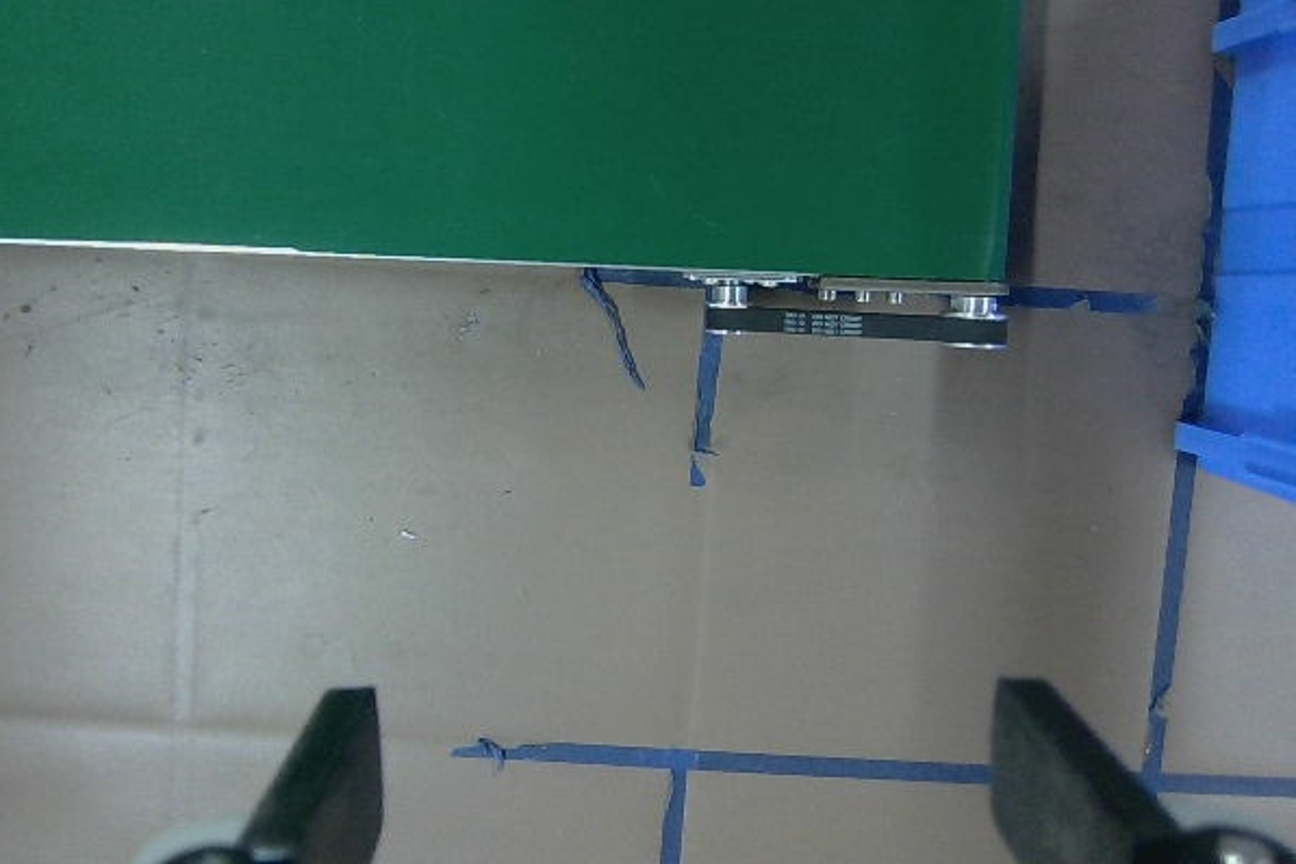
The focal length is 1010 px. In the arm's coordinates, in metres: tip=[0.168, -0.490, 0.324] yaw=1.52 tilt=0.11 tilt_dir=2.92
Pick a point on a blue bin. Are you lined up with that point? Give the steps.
Blue bin: pixel (1240, 439)
Spot straight below the gripper: (621, 458)
Offset right in the picture ≈ 0.270 m
Offset up in the picture ≈ 0.008 m
Picture right, in the arm's axes = (cos(yaw), sin(yaw)) = (cos(1.52), sin(1.52)) = (0.051, 0.999)
Picture up, in the arm's axes = (-sin(yaw), cos(yaw)) = (-0.999, 0.051)
Move = offset right × picture right + offset up × picture up = 0.270 × (0.051, 0.999) + 0.008 × (-0.999, 0.051) = (0.006, 0.270) m
Goal = tip + move = (0.168, -0.490) + (0.006, 0.270) = (0.174, -0.220) m
Distance to move = √(0.006² + 0.270²) = 0.270 m
Lined up (within 0.02 m)? 0.270 ≥ 0.02, so no
